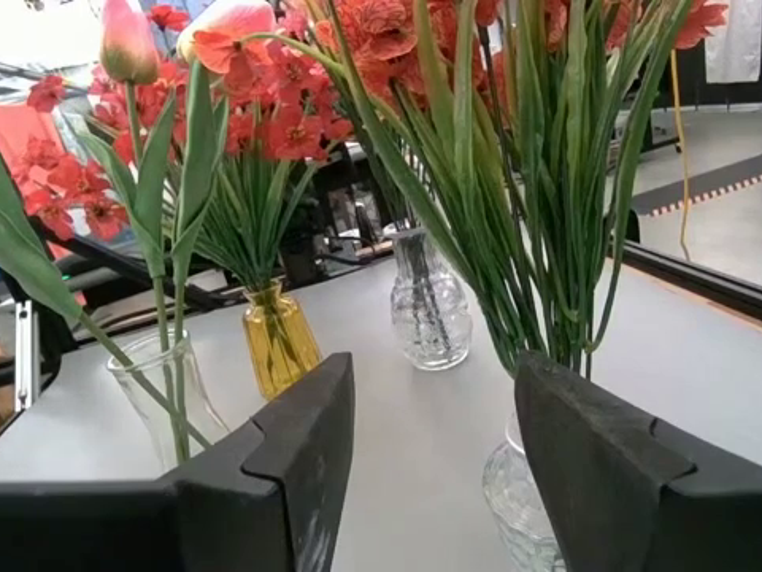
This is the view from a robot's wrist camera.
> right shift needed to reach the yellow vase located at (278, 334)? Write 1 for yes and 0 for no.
0
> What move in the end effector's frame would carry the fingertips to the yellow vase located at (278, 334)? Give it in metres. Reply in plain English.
The fingertips will meet the yellow vase located at (278, 334) after a gripper-frame move of 0.110 m left, 0.150 m down and 0.331 m forward.
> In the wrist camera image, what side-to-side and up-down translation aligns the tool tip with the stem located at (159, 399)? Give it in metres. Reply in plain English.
Relative to where the gripper currently aims, the stem located at (159, 399) lies 0.133 m left and 0.098 m down.
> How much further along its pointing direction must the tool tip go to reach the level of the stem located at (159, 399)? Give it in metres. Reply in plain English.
Along the gripper's pointing direction, the stem located at (159, 399) lies ahead of the fingertips by 0.142 m.
